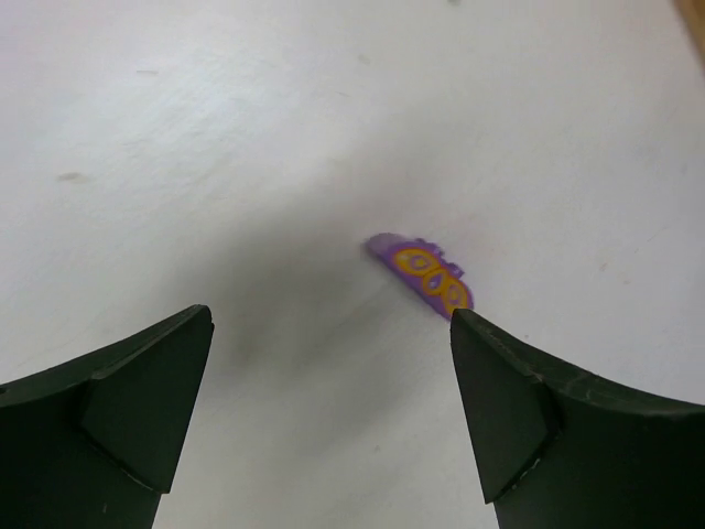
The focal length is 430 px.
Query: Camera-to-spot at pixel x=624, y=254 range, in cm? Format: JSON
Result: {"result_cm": 27.4}
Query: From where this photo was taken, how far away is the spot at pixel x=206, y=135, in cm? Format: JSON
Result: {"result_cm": 21.0}
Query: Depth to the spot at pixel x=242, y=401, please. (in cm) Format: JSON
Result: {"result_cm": 24.4}
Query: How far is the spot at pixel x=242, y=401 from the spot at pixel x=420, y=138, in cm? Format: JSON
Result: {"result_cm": 17.6}
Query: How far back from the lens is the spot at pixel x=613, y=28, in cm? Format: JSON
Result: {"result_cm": 23.9}
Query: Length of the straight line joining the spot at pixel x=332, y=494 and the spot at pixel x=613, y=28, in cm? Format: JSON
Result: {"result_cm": 31.9}
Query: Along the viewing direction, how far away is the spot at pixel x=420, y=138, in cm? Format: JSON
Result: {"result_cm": 23.1}
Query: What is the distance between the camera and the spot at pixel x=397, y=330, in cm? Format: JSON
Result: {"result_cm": 25.3}
